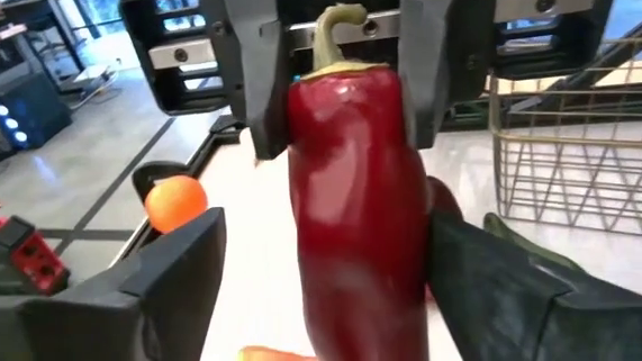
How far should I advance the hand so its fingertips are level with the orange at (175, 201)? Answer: 30.4 cm
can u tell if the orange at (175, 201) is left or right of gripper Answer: left
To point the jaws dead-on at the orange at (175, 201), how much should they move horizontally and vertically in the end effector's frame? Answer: 14.5 cm to the left, 14.2 cm down
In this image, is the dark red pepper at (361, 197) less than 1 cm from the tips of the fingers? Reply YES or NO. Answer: NO
